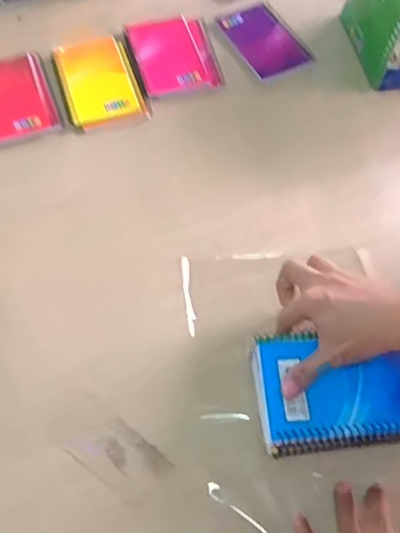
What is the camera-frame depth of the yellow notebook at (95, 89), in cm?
71.7
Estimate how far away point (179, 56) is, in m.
0.73
